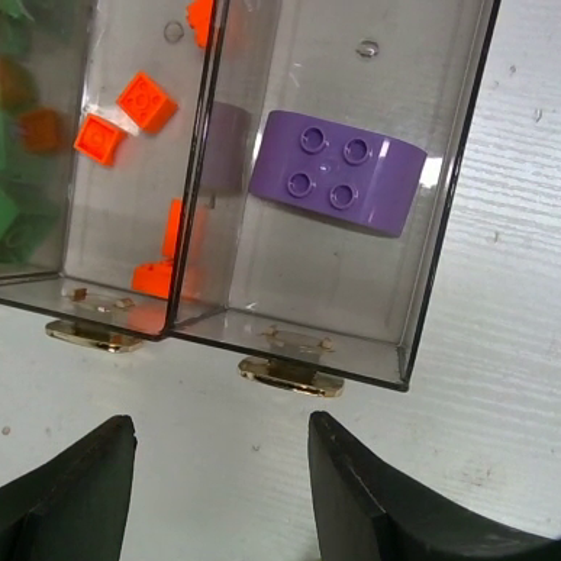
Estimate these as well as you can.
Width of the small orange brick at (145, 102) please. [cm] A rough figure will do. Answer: Approx. 2 centimetres
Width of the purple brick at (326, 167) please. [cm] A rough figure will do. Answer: Approx. 3 centimetres
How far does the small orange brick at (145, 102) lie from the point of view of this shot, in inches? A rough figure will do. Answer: Approx. 9 inches
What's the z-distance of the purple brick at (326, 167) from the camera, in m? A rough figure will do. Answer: Approx. 0.20 metres
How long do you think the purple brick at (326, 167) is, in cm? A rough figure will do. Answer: Approx. 6 centimetres
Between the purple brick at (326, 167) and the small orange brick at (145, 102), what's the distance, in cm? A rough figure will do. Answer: Approx. 8 centimetres
